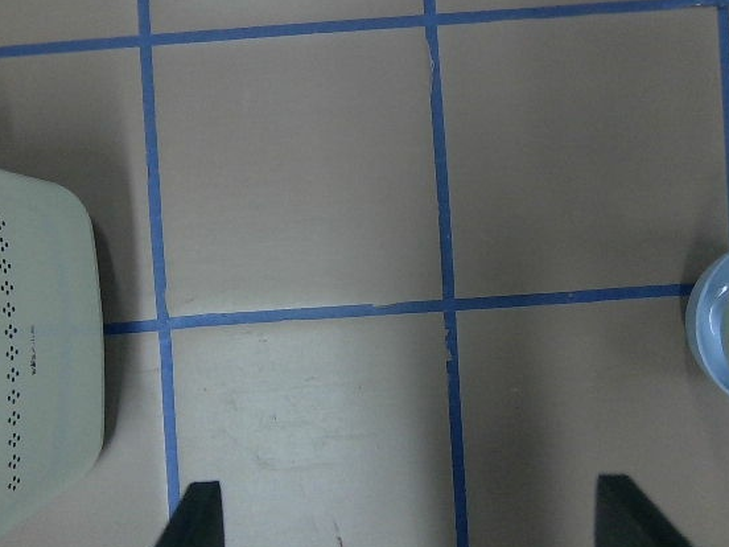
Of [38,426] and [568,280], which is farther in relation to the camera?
[568,280]

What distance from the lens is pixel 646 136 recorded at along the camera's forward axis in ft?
1.683

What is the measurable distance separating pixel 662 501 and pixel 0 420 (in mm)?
503

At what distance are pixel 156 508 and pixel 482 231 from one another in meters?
0.362

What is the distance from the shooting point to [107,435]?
51.9 centimetres

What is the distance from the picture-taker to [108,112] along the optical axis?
1.689ft

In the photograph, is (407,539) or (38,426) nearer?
(38,426)

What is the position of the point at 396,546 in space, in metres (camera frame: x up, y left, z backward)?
(-0.230, -0.027, -0.518)

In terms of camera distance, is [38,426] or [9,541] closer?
[38,426]

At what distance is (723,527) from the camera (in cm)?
51.7

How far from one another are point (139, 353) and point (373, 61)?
316 mm

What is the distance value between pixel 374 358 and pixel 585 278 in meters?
0.189

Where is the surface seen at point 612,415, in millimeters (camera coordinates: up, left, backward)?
(-119, -207, -516)

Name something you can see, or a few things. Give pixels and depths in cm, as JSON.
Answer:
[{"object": "toaster", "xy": [24, 375], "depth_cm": 38.9}]

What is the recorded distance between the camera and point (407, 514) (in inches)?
20.36

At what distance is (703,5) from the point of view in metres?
0.511

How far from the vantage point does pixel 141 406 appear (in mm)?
518

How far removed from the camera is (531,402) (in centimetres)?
51.6
